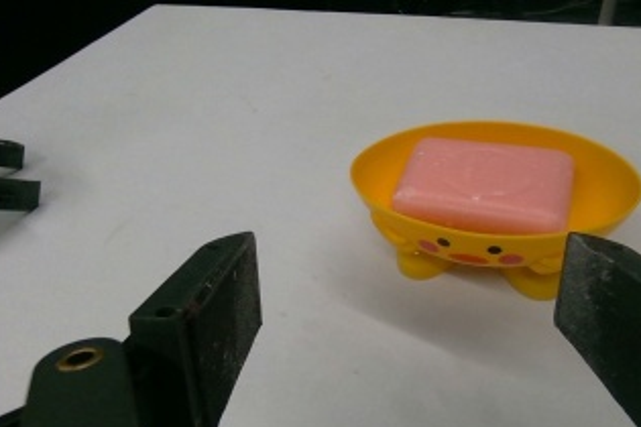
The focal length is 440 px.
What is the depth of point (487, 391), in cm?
19.3
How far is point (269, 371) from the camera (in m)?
0.218
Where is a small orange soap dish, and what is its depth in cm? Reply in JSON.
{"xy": [467, 245], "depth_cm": 18.2}
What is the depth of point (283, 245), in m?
0.272
